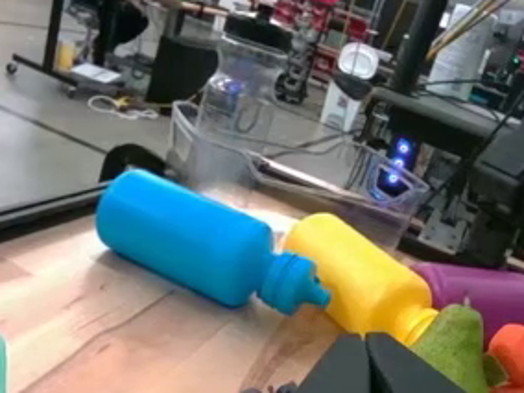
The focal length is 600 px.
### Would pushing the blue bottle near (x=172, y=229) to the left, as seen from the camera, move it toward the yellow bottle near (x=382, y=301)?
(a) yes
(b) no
b

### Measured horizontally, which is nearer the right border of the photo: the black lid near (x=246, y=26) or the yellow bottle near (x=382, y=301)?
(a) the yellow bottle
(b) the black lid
a

